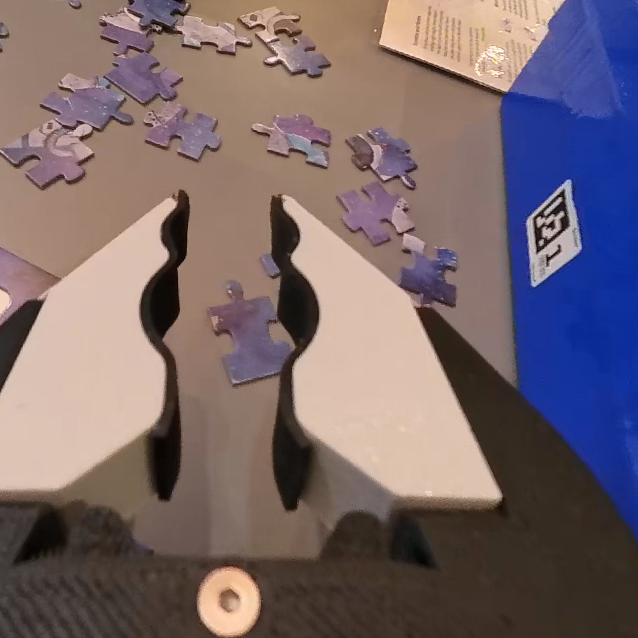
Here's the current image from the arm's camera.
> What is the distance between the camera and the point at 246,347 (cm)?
Approx. 19.8 centimetres.
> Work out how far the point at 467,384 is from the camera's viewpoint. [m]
Approx. 0.085 metres.
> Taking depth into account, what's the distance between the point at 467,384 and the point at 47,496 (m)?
Approx. 0.061 metres.
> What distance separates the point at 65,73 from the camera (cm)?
Approx. 22.4 centimetres.
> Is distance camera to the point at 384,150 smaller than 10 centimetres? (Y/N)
N.
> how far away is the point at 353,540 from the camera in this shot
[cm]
Approx. 6.4 centimetres.
